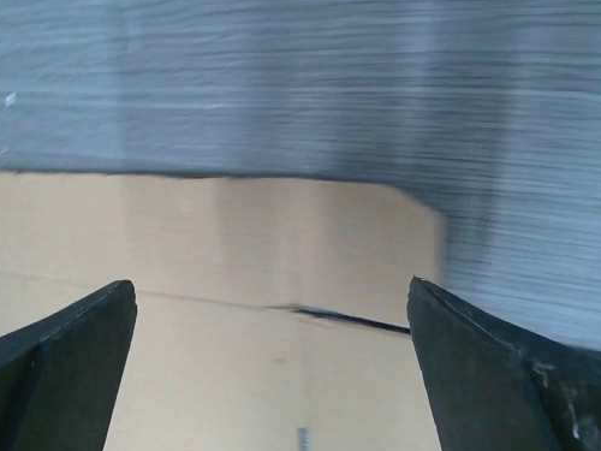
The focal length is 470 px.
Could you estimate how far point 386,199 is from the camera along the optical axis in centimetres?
18.0

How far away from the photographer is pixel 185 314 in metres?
0.23

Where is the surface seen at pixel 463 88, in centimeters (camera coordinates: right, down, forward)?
(5.4, -4.6, 16.2)

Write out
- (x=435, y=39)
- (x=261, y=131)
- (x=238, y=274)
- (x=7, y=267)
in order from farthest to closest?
1. (x=7, y=267)
2. (x=238, y=274)
3. (x=261, y=131)
4. (x=435, y=39)

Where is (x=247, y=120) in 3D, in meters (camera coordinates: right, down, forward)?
(-0.022, -0.042, 0.189)

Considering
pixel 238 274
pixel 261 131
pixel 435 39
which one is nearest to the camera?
pixel 435 39

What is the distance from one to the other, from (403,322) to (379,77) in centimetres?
9.5

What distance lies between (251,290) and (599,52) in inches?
6.00

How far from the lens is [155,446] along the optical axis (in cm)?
26.0

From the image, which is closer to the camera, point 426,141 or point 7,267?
point 426,141

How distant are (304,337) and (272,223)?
53 millimetres

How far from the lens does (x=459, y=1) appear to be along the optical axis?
155 millimetres

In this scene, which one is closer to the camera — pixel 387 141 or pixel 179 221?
pixel 387 141

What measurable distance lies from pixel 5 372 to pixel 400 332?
14.9 cm

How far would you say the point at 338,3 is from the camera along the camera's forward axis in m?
0.17

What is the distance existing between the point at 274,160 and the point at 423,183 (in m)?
0.06

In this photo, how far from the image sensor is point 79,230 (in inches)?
9.18

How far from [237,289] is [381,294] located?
2.55 inches

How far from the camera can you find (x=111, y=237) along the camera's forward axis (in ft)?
0.75

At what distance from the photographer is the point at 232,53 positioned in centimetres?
18.3

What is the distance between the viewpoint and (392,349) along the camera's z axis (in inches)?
7.74

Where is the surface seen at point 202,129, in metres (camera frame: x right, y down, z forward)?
(-0.041, -0.040, 0.196)

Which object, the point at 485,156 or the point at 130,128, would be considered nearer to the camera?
the point at 485,156
